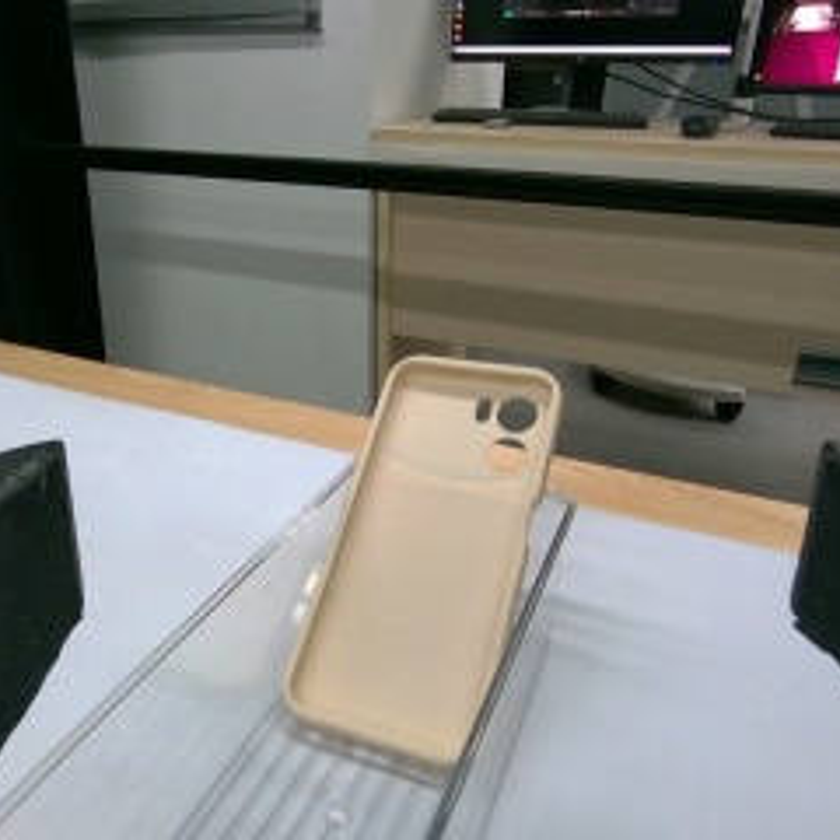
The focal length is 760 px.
the beige phone case span: 169 millimetres
the beige phone case width across: 77 millimetres
